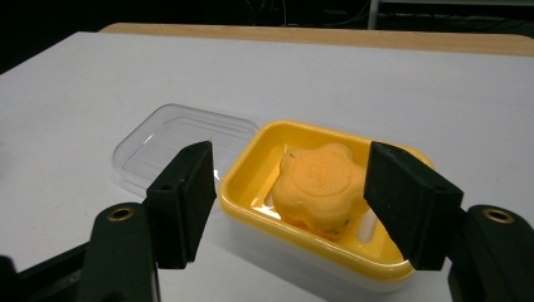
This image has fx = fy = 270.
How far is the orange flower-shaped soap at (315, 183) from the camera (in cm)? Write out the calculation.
True size: about 5.1 cm
Opposite edges: (280, 169), (354, 199)
Apparent size = sqrt((354 - 280)^2 + (199 - 169)^2) = 80 px
Depth = focal length * true size / apparent size = 270 * 5.1 / 80 = 17.2 cm
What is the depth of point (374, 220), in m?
0.185
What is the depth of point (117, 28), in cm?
57.1
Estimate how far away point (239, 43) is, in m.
0.413
